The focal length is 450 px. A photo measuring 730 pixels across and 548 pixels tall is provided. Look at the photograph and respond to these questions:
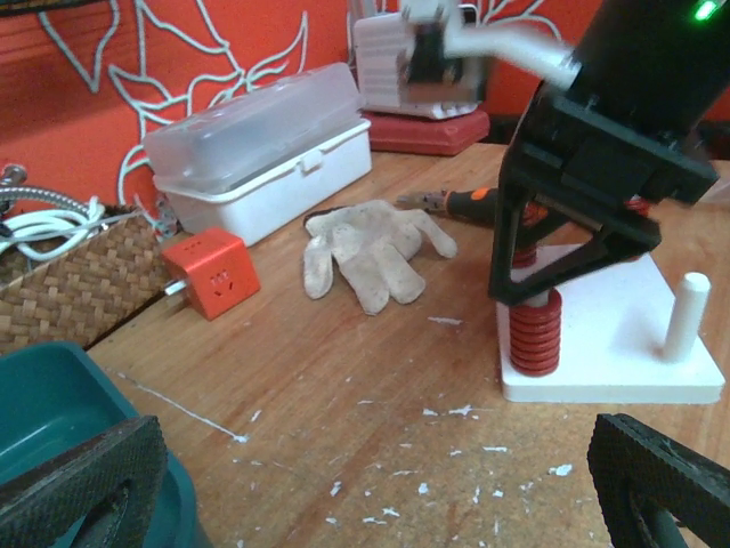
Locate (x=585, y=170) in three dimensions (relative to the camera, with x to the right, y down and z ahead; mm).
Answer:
(78, -40, 162)

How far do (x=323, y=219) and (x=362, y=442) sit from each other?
0.306m

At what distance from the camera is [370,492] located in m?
0.245

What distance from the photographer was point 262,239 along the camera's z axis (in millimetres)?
531

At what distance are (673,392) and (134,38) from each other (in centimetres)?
65.5

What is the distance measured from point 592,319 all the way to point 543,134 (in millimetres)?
183

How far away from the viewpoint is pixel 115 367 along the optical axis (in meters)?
0.378

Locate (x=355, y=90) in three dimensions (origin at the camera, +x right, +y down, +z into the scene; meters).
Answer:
(-0.024, -0.254, 0.598)

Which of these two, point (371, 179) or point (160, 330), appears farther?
point (371, 179)

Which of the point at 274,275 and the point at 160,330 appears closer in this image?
the point at 160,330

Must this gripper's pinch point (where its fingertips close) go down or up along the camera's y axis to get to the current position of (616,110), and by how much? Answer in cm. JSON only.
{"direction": "up", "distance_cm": 9.6}

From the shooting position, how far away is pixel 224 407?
0.318 m

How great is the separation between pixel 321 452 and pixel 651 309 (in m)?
0.238

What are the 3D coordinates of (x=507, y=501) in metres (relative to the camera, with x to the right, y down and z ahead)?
(0.069, 0.114, 0.226)

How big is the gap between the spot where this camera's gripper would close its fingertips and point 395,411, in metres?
0.200

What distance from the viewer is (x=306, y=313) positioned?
39.5 cm

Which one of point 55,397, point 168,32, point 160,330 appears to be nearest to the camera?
point 55,397

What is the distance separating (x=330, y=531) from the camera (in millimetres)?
230

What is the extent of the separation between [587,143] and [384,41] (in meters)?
0.598

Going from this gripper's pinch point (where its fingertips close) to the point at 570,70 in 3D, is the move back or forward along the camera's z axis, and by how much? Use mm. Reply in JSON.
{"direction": "forward", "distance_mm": 71}

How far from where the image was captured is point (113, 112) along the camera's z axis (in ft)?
1.783

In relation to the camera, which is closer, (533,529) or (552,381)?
(533,529)

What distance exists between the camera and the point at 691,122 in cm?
16.0

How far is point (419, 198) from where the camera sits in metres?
0.508

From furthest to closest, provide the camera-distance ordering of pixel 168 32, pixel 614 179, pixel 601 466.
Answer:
pixel 168 32 > pixel 614 179 > pixel 601 466

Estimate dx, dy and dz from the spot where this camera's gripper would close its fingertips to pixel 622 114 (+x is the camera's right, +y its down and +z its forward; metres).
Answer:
(0.091, -0.094, 0.066)

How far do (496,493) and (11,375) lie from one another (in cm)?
32.4
